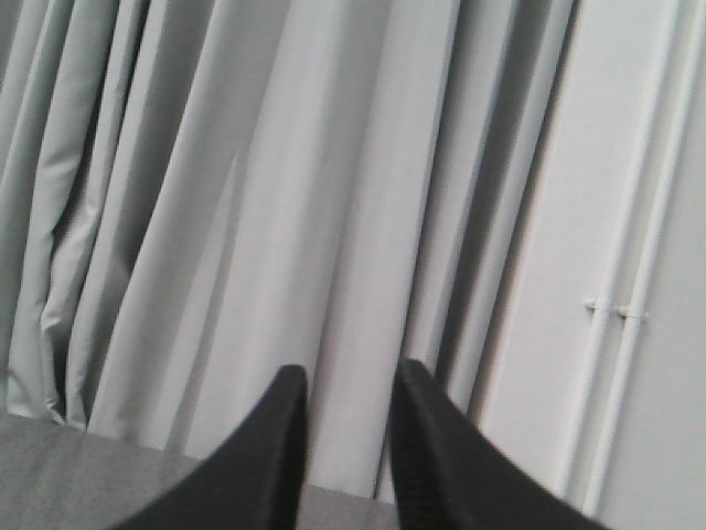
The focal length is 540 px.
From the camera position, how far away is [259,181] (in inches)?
31.43

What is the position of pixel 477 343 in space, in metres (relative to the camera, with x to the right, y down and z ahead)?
(0.172, 0.129, 0.775)

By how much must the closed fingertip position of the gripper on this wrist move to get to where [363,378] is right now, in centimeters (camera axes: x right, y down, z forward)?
(0.8, 14.4, 64.5)

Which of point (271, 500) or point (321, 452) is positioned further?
point (321, 452)

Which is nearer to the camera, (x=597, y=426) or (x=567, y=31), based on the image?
(x=597, y=426)

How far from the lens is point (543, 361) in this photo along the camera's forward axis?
0.78m

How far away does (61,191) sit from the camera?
0.72 metres

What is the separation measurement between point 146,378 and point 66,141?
33.6cm

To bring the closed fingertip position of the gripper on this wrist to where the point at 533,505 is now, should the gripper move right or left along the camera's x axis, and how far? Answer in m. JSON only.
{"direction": "right", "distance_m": 0.020}

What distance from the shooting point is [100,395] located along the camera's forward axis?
729mm

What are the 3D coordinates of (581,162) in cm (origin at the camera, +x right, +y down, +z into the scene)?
(32.5, -13.1, 78.5)

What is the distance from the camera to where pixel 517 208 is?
797 millimetres

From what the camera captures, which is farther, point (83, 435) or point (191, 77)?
point (191, 77)

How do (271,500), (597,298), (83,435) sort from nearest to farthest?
(271,500) → (83,435) → (597,298)

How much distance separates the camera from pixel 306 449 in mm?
95

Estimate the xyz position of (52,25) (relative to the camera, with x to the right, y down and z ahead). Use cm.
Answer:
(-40.7, -30.4, 72.8)

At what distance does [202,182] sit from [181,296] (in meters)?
0.16

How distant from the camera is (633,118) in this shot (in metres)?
0.78

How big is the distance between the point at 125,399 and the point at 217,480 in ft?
2.46

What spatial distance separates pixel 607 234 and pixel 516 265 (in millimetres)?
133

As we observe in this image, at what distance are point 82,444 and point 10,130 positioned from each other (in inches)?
16.59

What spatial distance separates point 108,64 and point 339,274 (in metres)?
0.43

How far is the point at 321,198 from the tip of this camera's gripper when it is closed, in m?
0.65

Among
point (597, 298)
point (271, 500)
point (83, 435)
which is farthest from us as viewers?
point (597, 298)

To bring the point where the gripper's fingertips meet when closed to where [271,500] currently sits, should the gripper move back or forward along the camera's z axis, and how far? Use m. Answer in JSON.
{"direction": "back", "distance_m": 0.051}

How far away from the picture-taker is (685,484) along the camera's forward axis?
76.1 cm

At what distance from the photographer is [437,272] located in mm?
774
